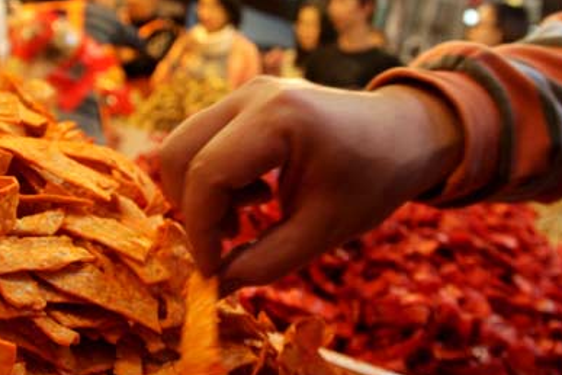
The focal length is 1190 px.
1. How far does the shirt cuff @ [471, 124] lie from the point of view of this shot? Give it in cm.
~58.9 cm
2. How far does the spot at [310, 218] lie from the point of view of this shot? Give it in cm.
~54.1 cm
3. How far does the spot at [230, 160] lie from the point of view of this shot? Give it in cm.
~53.4 cm
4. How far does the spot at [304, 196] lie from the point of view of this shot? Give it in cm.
~54.2 cm
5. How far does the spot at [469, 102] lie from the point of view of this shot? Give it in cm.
~59.6 cm
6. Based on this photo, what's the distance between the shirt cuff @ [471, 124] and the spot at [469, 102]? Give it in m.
~0.013 m
